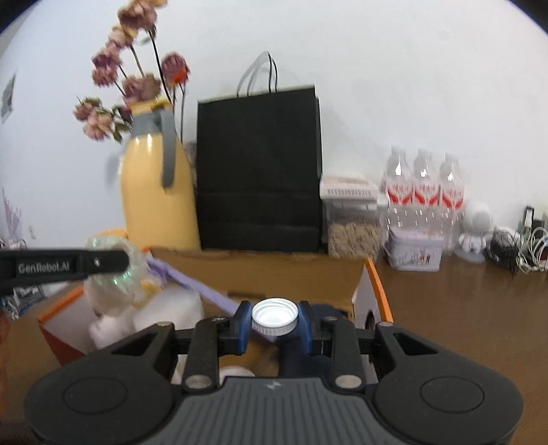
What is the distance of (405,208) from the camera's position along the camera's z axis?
47.5 cm

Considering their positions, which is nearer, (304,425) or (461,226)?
(304,425)

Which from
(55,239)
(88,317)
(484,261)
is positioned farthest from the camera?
(55,239)

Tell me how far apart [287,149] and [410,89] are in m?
0.33

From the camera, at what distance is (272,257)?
13.28 inches

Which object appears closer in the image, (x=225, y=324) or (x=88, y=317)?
(x=225, y=324)

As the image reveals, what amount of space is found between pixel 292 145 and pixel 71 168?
0.92 m

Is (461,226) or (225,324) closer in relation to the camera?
(225,324)

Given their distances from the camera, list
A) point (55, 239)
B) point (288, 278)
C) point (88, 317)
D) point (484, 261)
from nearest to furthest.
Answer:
point (88, 317), point (288, 278), point (484, 261), point (55, 239)

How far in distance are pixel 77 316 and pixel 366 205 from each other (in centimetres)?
45.2

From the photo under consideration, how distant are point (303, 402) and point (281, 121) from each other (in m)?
0.46

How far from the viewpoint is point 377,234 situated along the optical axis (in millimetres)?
435

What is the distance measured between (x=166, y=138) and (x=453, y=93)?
60.8 centimetres

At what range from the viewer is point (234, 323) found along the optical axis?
104 mm

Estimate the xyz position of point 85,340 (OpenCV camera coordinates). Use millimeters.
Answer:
(-225, 111, 225)

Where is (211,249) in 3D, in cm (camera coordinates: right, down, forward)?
(-14.1, 0.7, 55.3)

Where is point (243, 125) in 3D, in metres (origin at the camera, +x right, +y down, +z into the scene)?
(-0.062, -0.237, 0.456)

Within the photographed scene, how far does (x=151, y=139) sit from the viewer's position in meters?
0.37

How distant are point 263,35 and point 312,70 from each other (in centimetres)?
15.9

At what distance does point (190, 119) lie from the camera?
1.887 ft

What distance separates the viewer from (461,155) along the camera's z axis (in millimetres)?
443

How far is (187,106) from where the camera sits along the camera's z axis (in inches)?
22.25

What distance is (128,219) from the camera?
1.341 ft
